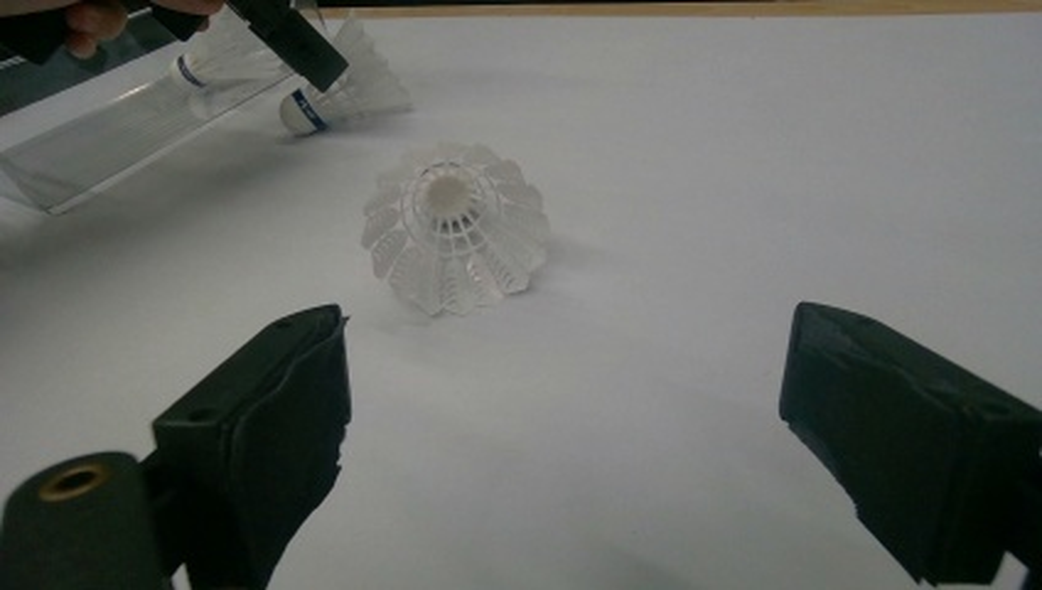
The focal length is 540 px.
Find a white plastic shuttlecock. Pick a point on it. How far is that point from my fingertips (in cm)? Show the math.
Where the fingertips would meet: at (562, 326), depth ≈ 11.2 cm
White plastic shuttlecock: at (458, 227), depth ≈ 19.3 cm
Forward = object depth − fingertip depth = 19.3 − 11.2 = 8.1 cm
Right of the fingertips ≈ -3.1 cm
Down from the fingertips ≈ -3.1 cm
Total distance = √(forward² + right² + down²) = √(8.1² + (-3.1)² + (-3.1)²) = 9.2 cm
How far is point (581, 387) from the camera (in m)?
0.168
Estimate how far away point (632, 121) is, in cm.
29.1
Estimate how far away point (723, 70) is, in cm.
32.1
